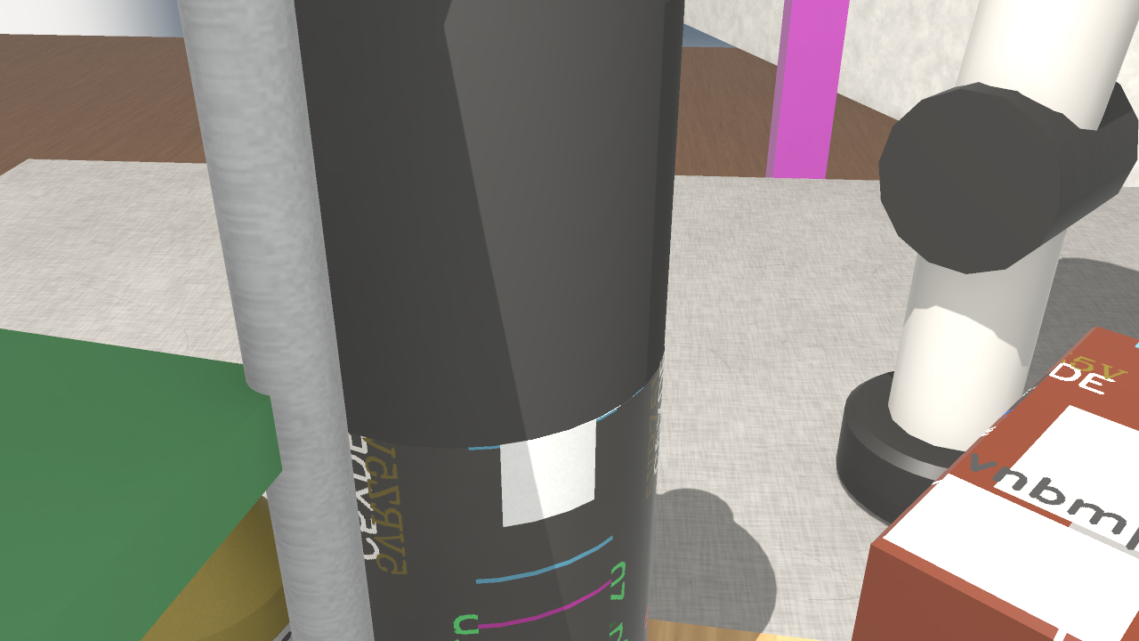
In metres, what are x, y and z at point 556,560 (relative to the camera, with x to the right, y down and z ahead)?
(-0.003, 0.050, 0.203)

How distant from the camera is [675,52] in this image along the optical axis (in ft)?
0.582

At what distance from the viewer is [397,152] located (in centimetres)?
15.7

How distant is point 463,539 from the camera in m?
0.194

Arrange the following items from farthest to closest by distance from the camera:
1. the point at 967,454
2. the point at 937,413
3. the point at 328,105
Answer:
the point at 937,413 → the point at 328,105 → the point at 967,454

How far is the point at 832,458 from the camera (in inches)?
17.36

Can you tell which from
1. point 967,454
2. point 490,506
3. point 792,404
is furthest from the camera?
point 792,404

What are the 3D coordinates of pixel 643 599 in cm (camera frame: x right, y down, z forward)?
(1.8, 6.9, 24.0)

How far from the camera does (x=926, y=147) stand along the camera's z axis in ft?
1.114

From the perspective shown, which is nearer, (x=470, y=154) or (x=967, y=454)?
(x=967, y=454)

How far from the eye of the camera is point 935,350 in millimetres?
376

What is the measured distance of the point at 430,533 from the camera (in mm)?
194

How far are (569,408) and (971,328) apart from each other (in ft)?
0.763

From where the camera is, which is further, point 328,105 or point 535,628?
point 535,628

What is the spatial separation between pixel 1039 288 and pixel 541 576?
244mm

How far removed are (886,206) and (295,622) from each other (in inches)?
10.59

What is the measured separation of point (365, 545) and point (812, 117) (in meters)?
1.583

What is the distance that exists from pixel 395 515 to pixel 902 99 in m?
3.509

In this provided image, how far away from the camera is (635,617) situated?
236mm

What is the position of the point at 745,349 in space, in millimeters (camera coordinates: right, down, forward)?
(95, 16, 527)

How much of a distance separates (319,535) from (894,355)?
42.4cm

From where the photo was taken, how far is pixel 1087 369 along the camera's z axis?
0.413ft

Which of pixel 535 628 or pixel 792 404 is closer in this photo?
pixel 535 628
